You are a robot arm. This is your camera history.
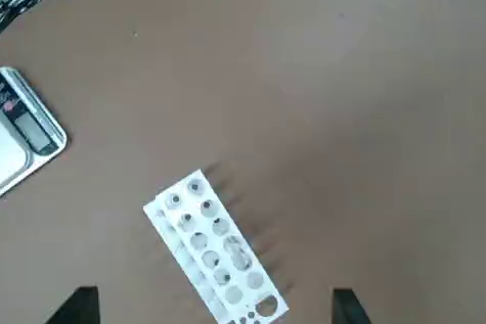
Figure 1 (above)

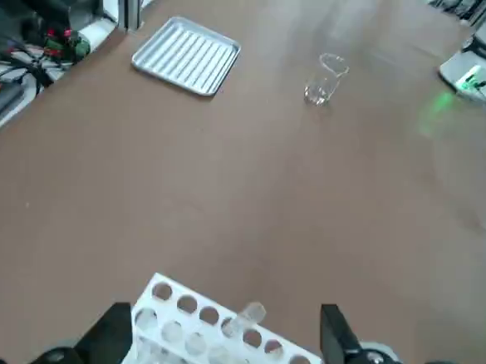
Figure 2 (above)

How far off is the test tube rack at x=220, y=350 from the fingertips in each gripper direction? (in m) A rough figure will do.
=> left 0.02, down 0.13, forward 0.18
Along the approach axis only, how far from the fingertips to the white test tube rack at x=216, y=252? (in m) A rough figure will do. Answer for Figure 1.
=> 0.35
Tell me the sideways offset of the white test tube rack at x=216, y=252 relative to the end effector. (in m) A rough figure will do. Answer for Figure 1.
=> left 0.03
